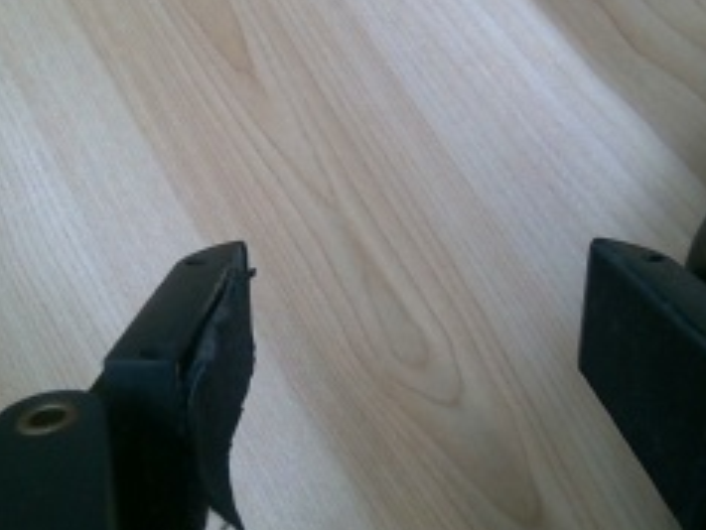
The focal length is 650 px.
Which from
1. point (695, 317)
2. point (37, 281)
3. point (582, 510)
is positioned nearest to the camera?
point (695, 317)

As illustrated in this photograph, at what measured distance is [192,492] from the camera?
0.242 ft

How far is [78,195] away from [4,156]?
2.9 cm

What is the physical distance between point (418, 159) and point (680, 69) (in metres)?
0.087

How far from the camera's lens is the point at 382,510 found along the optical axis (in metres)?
0.174

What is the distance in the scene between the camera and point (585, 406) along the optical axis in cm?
17.7

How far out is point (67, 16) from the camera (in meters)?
0.214

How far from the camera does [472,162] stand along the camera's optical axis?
0.639ft

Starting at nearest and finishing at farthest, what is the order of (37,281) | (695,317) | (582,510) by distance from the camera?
(695,317) < (582,510) < (37,281)

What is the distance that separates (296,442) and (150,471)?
0.360ft

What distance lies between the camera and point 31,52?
0.695 ft

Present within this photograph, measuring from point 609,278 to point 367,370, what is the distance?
9.9cm

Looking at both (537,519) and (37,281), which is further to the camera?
(37,281)

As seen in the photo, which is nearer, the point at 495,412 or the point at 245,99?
the point at 495,412

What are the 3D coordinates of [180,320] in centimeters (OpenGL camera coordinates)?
(-2.1, -0.7, -8.0)

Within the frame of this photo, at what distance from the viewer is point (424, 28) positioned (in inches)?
8.10

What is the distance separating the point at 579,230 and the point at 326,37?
0.328 feet

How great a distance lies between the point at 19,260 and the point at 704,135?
21.0 centimetres

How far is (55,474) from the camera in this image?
0.060 meters

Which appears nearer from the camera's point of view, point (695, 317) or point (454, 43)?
point (695, 317)

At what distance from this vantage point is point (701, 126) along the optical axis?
193mm

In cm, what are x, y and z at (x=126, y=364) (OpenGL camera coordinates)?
(-2.4, -1.1, -7.0)

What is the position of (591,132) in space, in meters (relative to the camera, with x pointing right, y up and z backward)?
(0.073, 0.040, -0.195)
